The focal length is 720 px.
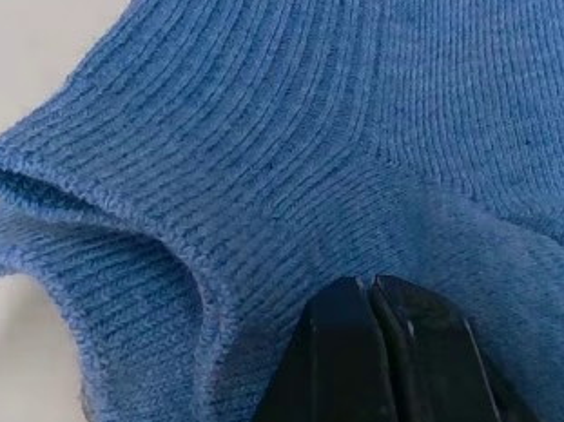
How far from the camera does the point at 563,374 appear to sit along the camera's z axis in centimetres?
8.1

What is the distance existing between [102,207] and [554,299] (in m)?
0.056

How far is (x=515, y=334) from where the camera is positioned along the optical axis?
0.284 ft

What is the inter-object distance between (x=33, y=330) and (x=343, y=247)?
5.3 cm

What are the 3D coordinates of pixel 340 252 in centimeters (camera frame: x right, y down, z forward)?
(0.8, 0.6, 10.0)

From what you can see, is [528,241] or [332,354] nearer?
[332,354]

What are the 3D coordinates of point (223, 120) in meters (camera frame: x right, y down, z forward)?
(-0.008, -0.013, 0.105)

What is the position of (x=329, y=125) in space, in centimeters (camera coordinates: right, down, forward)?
(0.7, -1.3, 11.2)

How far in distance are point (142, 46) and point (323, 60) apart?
0.030m

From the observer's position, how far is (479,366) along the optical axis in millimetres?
71

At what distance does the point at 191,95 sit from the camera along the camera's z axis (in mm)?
105

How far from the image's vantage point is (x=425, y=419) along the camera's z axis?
63 mm

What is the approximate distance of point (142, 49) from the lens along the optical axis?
10.5cm

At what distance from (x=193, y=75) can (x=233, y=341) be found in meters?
0.042

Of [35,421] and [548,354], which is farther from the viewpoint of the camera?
[35,421]

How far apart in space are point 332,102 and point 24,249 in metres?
0.053

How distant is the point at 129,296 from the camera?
3.47 inches

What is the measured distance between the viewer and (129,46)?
4.11 inches

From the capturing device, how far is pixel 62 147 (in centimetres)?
8.6
